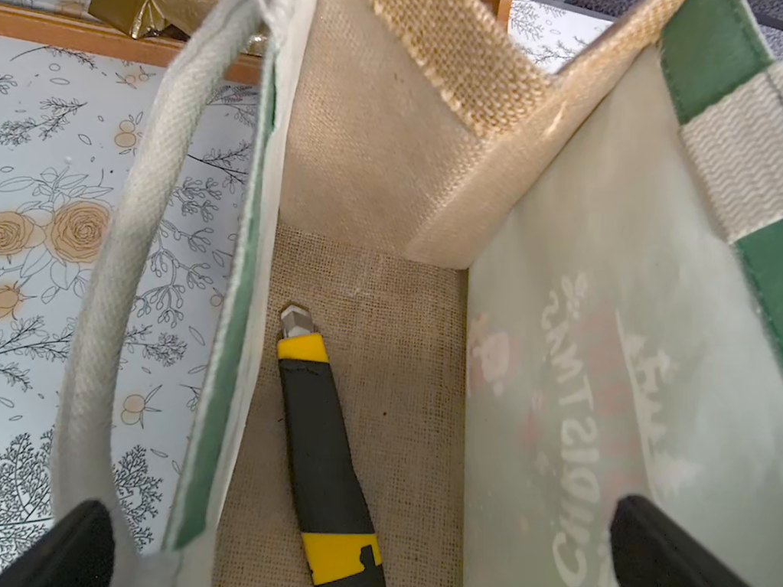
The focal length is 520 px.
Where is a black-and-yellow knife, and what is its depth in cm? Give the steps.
Position in the image: (340, 539)
Edges: (291, 471), (350, 456)
Span in pixels = sqrt((350 - 291)^2 + (471 - 456)^2) = 61 px
Real span: about 3.3 cm
Depth = focal length * real span / span in pixels = 520 * 3.3 / 61 = 28.1 cm
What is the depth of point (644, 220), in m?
0.18
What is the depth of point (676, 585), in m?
0.07
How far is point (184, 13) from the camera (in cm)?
34.2
